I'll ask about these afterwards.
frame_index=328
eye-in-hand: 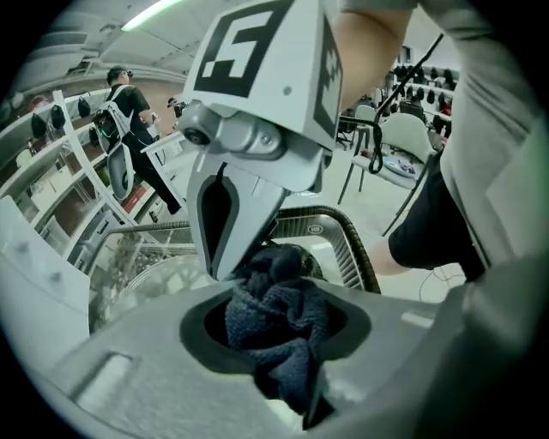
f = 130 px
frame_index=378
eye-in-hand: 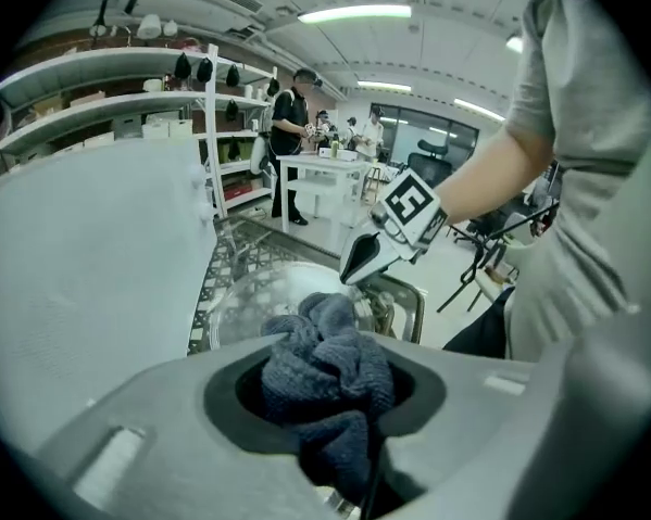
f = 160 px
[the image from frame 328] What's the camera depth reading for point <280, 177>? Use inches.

3.6

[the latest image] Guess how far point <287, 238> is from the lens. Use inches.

17.7

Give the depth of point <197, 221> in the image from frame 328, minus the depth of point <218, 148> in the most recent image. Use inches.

-56.7

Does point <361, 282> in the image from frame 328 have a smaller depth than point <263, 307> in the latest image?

Yes.

